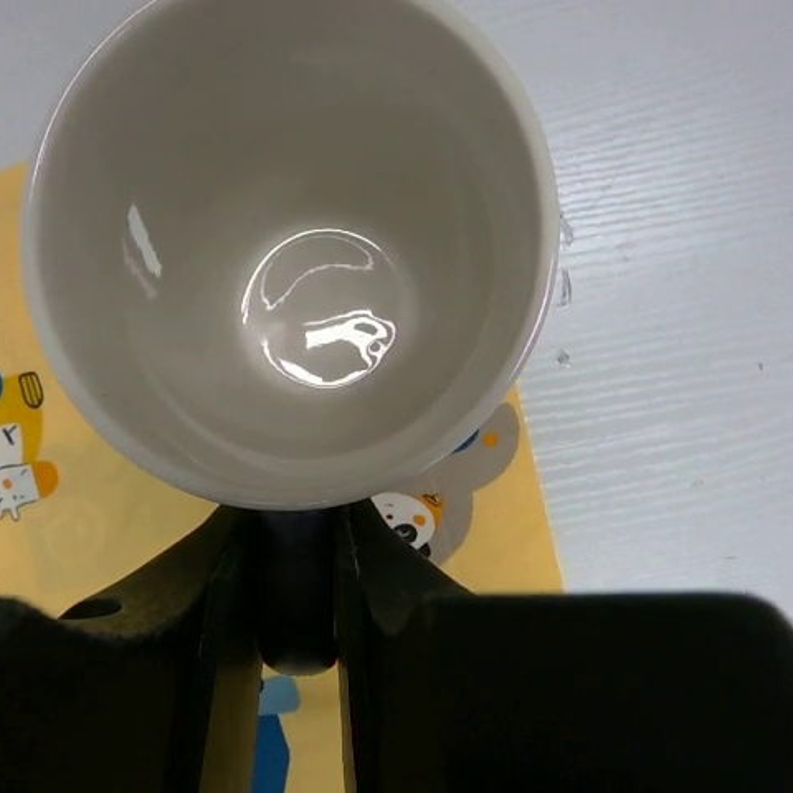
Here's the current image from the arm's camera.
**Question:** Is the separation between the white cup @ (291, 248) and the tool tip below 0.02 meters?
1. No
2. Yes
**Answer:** 1

